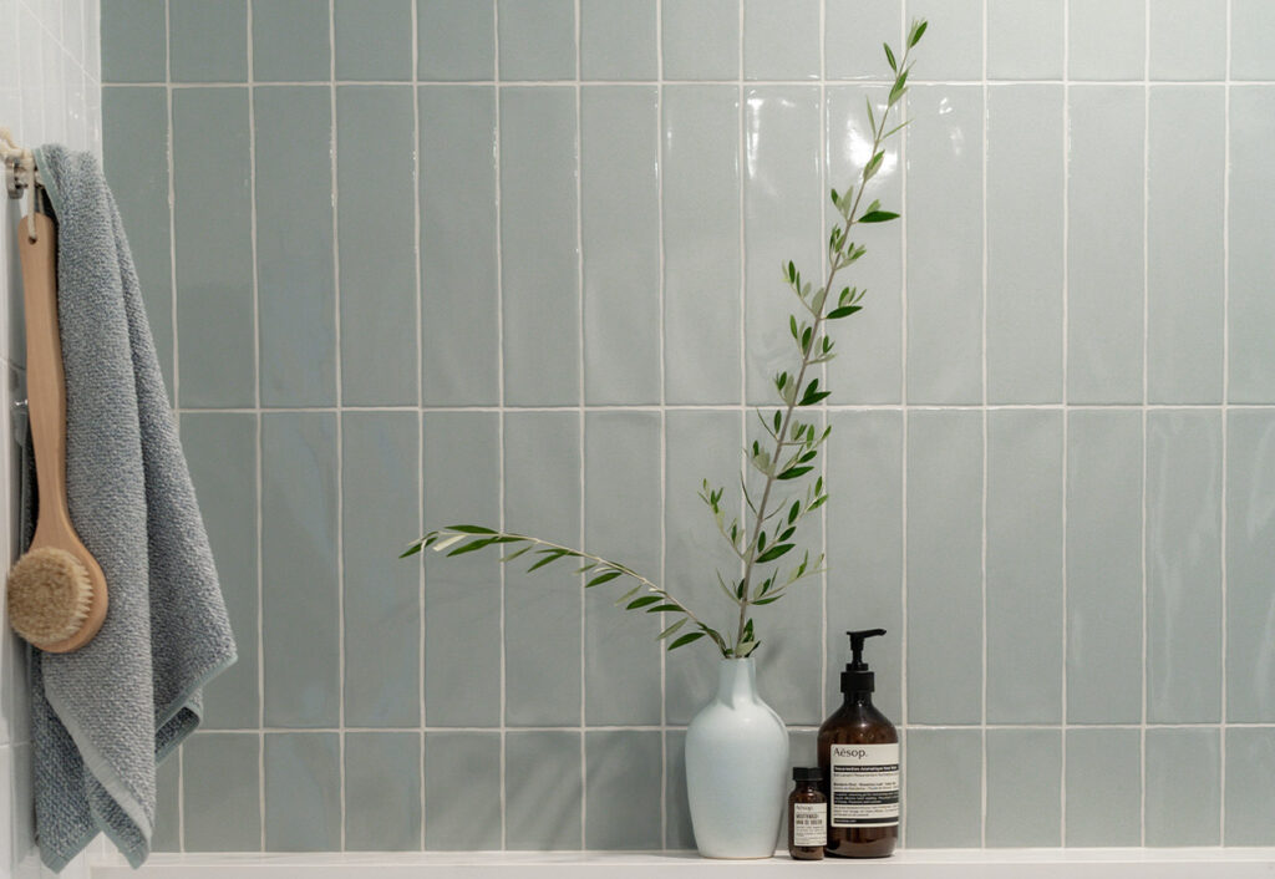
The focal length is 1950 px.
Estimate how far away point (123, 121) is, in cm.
193.7
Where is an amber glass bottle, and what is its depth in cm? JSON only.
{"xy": [859, 767], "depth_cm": 185.5}
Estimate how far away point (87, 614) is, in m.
1.61
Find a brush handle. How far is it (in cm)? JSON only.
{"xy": [46, 371], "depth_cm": 163.0}
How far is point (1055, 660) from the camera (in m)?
1.95
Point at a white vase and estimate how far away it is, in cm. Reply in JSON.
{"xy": [737, 770], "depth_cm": 184.6}
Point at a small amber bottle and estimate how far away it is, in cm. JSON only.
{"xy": [807, 816], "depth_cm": 185.7}
